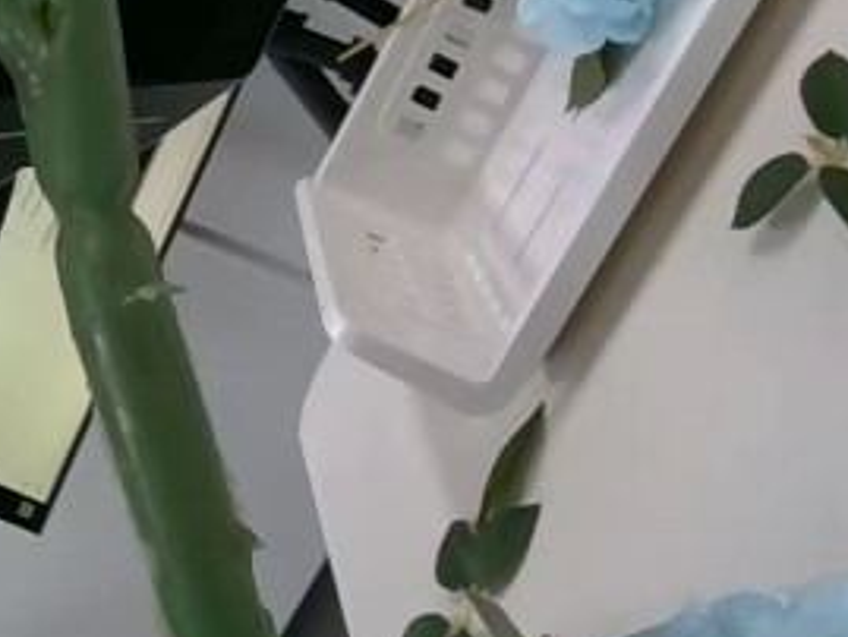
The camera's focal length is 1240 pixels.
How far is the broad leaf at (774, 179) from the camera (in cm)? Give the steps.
Real span: about 4.0 cm
Endpoints: (735, 219), (800, 154)
Apparent span = sqrt((800 - 735)^2 + (219 - 154)^2) = 92 px
Depth = focal length * real span / apparent span = 1240 * 4.0 / 92 = 53.9 cm
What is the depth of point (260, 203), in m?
2.487
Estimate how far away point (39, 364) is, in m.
1.998
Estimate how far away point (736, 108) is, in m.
0.619
